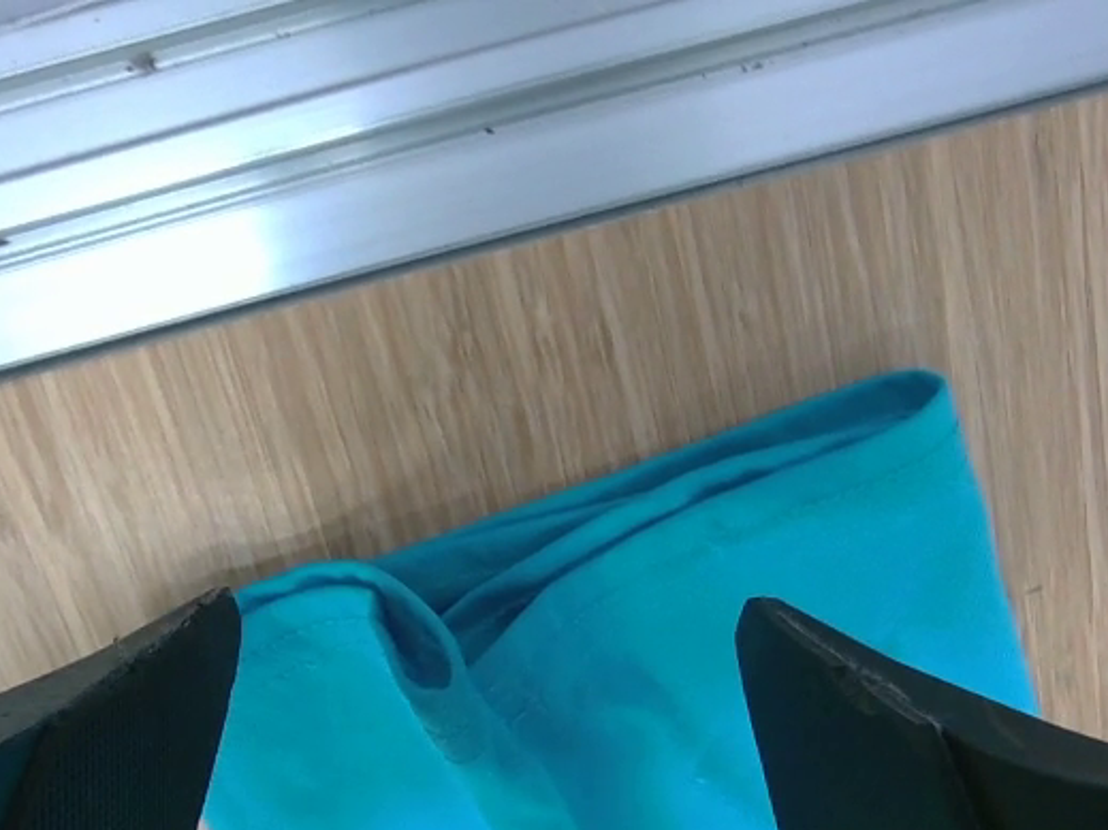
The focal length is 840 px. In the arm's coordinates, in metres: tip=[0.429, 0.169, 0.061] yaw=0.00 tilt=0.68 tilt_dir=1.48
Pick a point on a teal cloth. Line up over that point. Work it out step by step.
Teal cloth: pixel (492, 809)
Going straight down, the gripper lands at: (483, 560)
Offset right in the image ≈ 0.001 m
Offset up in the image ≈ -0.059 m
Image right, in the arm's axes = (cos(yaw), sin(yaw)) = (cos(0.00), sin(0.00)) = (1.000, 0.000)
Image up, in the arm's axes = (-sin(yaw), cos(yaw)) = (0.000, 1.000)
Move = offset right × image right + offset up × image up = 0.001 × (1.000, 0.000) + (-0.059) × (0.000, 1.000) = (0.001, -0.059) m
Target = tip + move = (0.429, 0.169) + (0.001, -0.059) = (0.430, 0.110) m
Length of the move = √(0.001² + (-0.059)²) = 0.059 m
Already lined up (within 0.02 m)? 0.059 ≥ 0.02, so no
